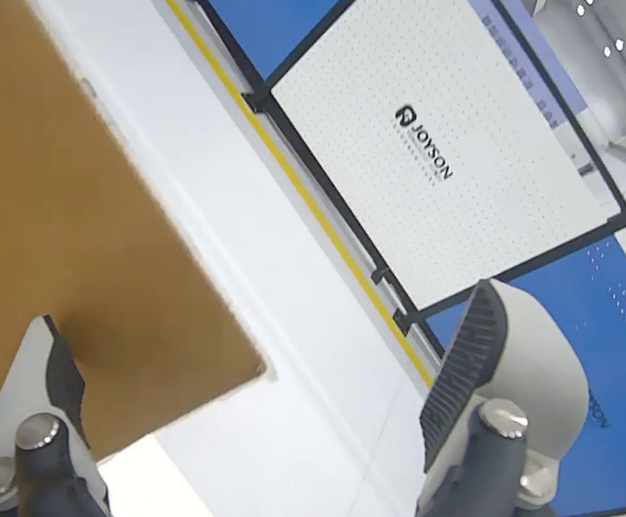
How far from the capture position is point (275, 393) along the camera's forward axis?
134.7 cm

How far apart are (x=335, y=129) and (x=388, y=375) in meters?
1.303

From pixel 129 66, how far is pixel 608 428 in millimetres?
2804

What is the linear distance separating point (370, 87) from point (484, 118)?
568 mm

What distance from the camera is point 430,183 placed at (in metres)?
2.159

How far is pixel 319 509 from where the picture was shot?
4.125 ft

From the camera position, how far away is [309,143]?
2.358m

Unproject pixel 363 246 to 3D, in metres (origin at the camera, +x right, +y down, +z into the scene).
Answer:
(0.252, -0.028, 2.390)

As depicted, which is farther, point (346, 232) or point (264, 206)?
point (346, 232)

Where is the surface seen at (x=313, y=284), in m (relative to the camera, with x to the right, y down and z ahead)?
(-0.027, 0.145, 1.831)

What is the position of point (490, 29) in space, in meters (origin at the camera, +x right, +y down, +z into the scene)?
(0.758, -0.980, 1.851)

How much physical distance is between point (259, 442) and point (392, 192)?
148.8 cm

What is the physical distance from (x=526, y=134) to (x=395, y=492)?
1.628 meters

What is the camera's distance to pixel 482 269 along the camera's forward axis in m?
2.175

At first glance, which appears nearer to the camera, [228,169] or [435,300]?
[228,169]

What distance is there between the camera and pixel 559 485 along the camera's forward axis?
2.317m

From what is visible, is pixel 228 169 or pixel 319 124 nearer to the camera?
pixel 228 169

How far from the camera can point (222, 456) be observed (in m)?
1.087

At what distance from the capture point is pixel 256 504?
1096 millimetres

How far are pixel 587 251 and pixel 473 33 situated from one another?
1103 millimetres

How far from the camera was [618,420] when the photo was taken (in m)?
2.093
